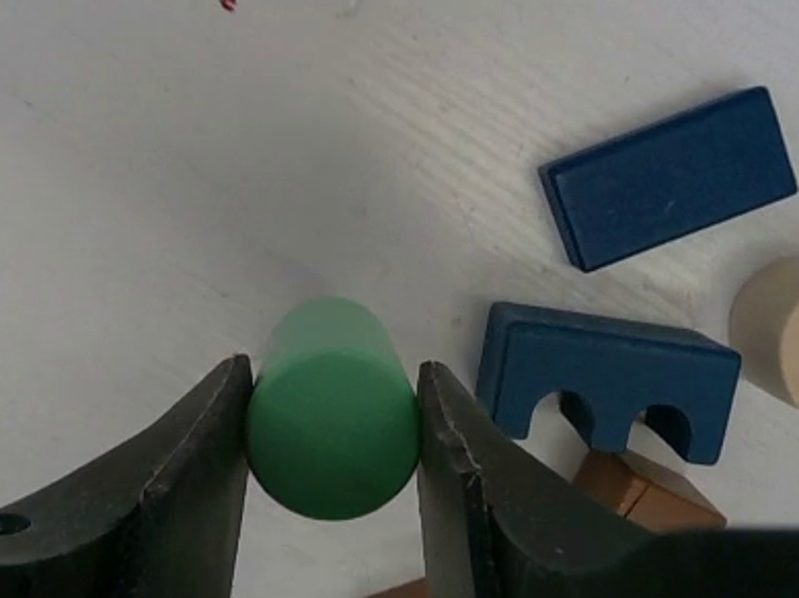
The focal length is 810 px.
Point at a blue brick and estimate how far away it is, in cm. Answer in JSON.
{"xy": [705, 167], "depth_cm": 20.5}
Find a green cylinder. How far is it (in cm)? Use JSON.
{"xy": [335, 409], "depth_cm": 13.1}
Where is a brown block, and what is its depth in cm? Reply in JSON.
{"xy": [631, 486], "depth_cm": 20.2}
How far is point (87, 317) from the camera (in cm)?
22.6
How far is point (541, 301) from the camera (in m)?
0.225
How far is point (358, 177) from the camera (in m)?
0.220
